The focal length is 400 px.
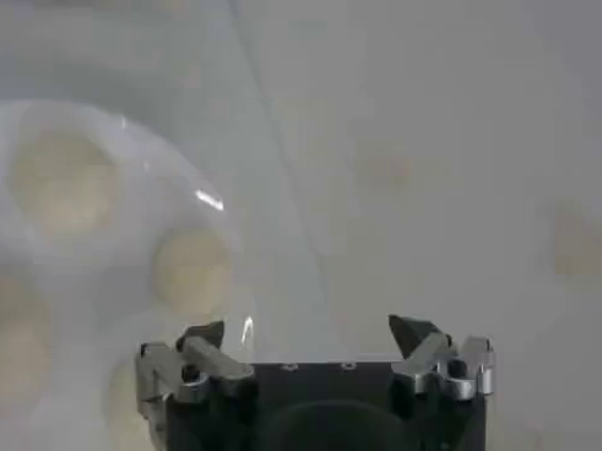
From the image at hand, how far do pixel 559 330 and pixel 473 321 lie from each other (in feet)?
0.286

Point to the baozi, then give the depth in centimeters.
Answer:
[193, 270], 40.1 centimeters

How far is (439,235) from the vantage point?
1.609 ft

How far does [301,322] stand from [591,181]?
1.168ft

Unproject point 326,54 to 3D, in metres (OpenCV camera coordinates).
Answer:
(0.034, -0.228, 0.536)

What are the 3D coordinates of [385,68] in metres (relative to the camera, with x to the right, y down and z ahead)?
(0.104, -0.194, 0.498)

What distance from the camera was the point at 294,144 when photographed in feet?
1.912

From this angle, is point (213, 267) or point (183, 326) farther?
point (213, 267)

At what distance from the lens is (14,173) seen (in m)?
0.290

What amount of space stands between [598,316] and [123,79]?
0.554 metres

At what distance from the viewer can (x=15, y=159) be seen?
0.291 metres

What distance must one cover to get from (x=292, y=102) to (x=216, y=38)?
138 millimetres

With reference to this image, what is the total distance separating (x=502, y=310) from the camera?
464 mm

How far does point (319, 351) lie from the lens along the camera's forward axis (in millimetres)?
532

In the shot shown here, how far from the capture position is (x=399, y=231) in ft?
1.696

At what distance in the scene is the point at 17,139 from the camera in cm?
29.2

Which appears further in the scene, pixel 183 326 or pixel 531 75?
pixel 531 75

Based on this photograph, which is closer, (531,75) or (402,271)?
(531,75)
